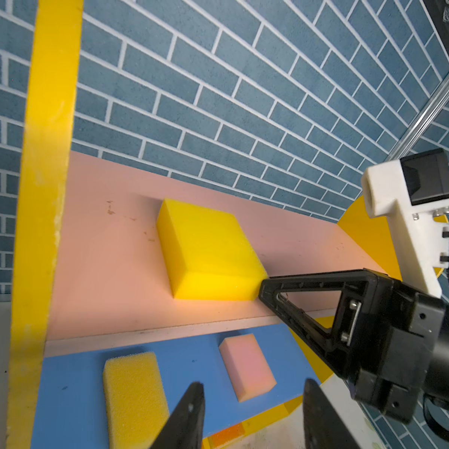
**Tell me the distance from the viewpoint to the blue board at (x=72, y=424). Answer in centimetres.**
Maybe 30.6 centimetres.

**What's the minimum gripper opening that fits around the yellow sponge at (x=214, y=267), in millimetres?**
That'd be about 75 millimetres.

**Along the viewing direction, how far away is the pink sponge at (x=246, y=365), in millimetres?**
The pink sponge at (x=246, y=365) sits about 450 millimetres away.

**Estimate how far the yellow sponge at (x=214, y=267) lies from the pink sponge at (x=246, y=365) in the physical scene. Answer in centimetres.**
My estimate is 33.2 centimetres.

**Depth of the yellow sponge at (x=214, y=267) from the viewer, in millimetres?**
About 175 millimetres.

